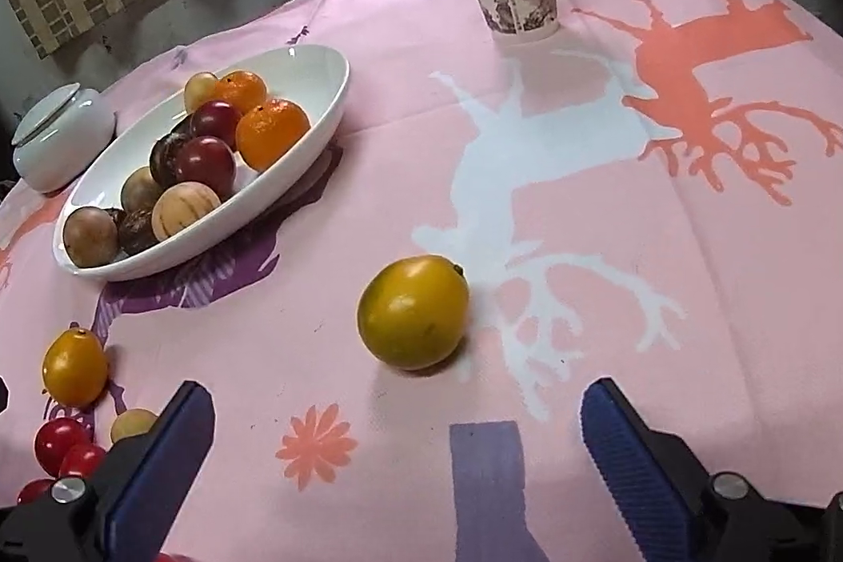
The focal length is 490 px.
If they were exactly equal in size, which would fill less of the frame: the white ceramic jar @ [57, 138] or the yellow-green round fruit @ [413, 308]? the white ceramic jar
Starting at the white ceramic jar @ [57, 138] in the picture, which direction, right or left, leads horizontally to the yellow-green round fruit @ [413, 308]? right
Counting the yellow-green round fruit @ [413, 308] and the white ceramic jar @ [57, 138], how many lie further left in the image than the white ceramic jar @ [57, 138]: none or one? none
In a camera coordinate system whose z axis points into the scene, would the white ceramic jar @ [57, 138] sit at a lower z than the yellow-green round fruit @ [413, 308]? no
